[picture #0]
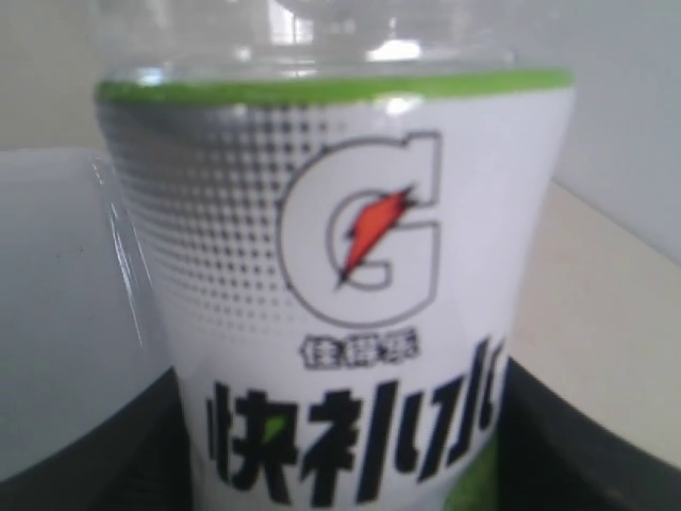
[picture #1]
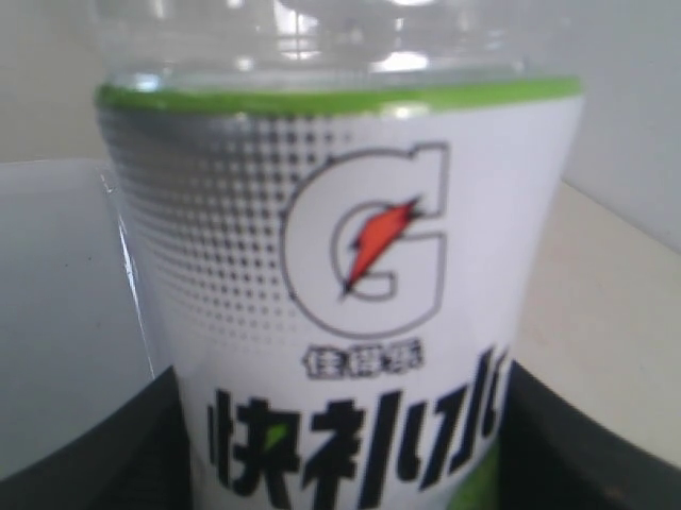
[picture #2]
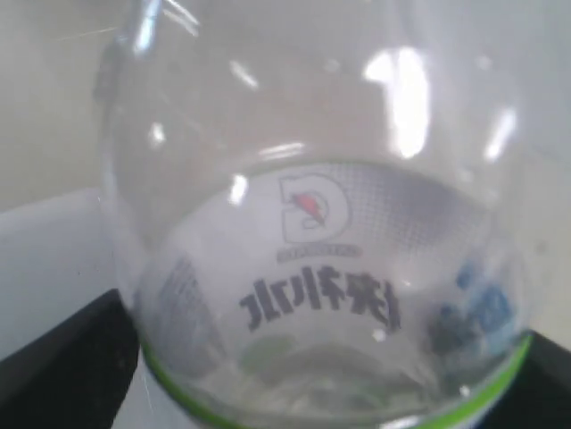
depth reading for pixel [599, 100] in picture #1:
36 cm.
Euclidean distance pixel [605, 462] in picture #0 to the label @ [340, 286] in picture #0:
4 cm.
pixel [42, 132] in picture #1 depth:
34 cm.
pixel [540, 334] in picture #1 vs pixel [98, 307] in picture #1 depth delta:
4 cm.
